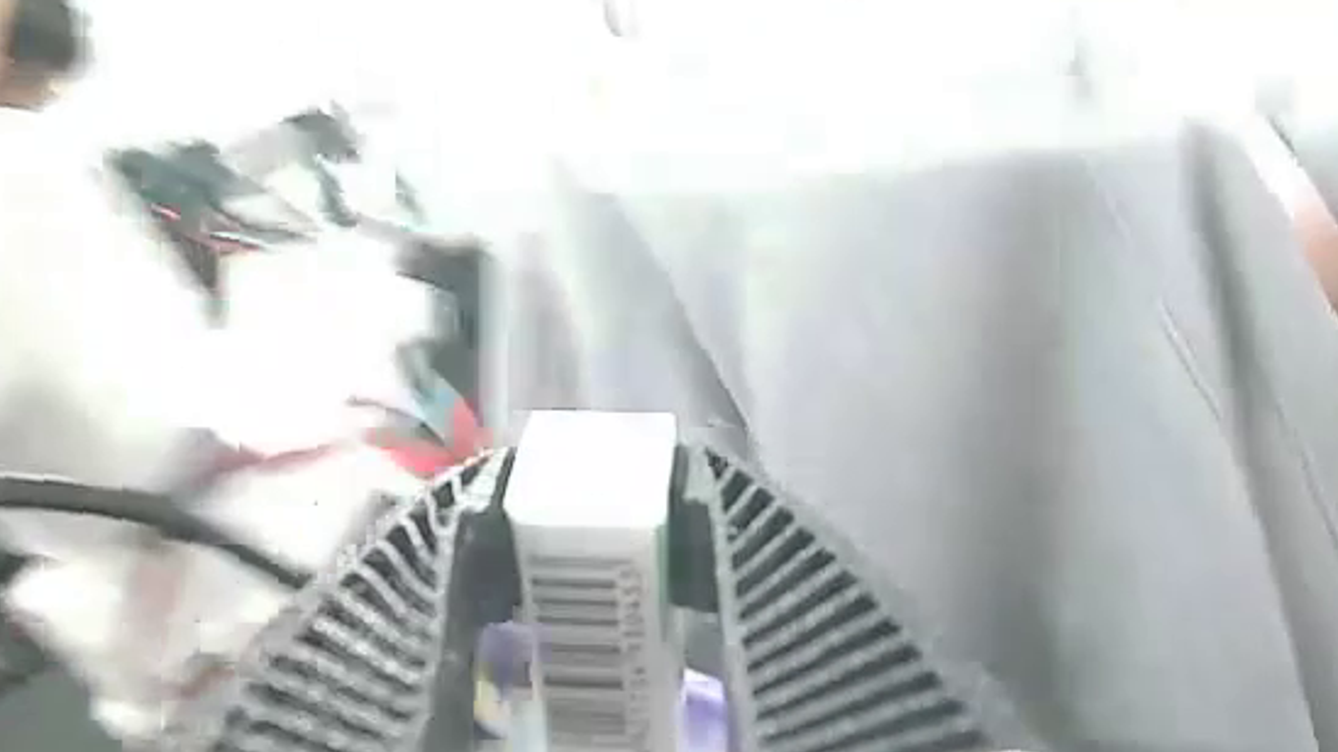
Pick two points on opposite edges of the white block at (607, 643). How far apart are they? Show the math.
Real span: about 1.6 cm
Edges: (538, 646), (679, 641)
Apparent span = sqrt((679 - 538)^2 + (646 - 641)^2) = 141 px
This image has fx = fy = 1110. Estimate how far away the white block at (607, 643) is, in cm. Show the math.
Distance from the camera = focal length * real span / apparent span = 1110 * 1.6 / 141 = 12.6 cm
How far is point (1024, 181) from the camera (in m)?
0.45
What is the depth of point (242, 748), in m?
0.09
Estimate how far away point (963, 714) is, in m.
0.09
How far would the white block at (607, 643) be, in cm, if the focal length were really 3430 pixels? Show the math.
Distance from the camera = focal length * real span / apparent span = 3430 * 1.6 / 141 = 38.9 cm
